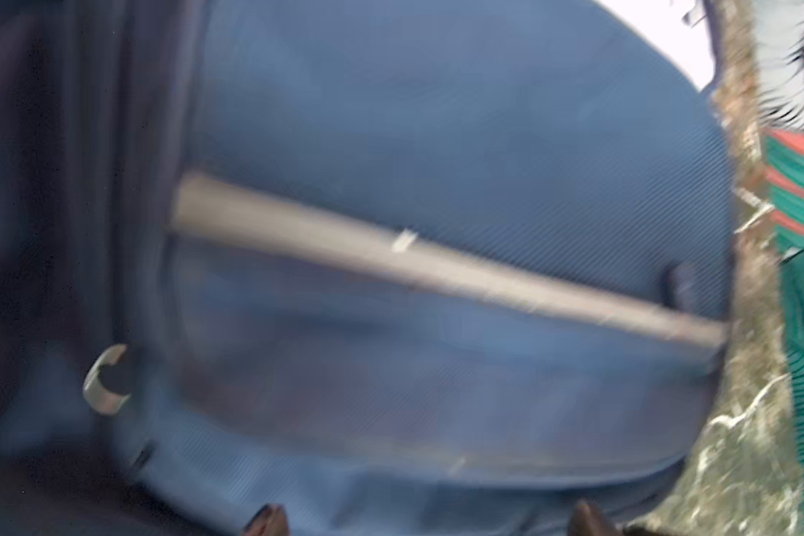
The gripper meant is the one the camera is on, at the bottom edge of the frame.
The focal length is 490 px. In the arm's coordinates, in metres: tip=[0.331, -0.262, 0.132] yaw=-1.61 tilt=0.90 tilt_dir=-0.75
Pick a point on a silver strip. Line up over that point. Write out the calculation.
Silver strip: at (419, 268)
Where the gripper would land: (323, 481)
Error right in the picture ≈ 0.021 m
Error up in the picture ≈ 0.053 m
Picture right, in the arm's axes = (cos(yaw), sin(yaw)) = (cos(-1.61), sin(-1.61)) = (-0.039, -0.999)
Picture up, in the arm's axes = (-sin(yaw), cos(yaw)) = (0.999, -0.039)
Move = error right × picture right + error up × picture up = 0.021 × (-0.039, -0.999) + 0.053 × (0.999, -0.039) = (0.052, -0.023) m
Target = tip + move = (0.331, -0.262) + (0.052, -0.023) = (0.383, -0.285) m
Length of the move = √(0.052² + (-0.023)²) = 0.057 m
Lined up already (within 0.02 m)? 0.057 ≥ 0.02, so no
